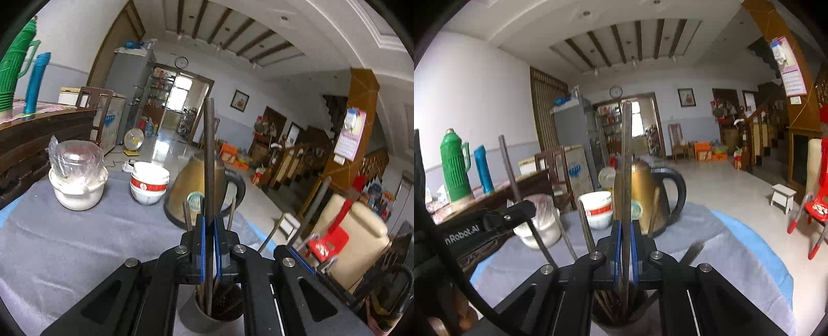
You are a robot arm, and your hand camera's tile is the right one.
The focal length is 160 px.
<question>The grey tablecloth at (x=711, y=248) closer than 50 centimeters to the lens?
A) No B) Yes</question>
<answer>B</answer>
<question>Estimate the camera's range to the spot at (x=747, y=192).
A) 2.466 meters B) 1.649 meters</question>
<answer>B</answer>
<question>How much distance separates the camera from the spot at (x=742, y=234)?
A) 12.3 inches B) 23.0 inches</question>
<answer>A</answer>
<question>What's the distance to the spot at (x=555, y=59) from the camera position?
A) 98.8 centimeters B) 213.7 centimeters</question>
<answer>B</answer>
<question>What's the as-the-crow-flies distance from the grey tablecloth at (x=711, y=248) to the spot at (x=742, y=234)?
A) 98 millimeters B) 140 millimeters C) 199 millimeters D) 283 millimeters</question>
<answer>A</answer>
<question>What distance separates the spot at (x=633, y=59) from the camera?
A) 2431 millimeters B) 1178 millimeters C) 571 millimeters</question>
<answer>A</answer>
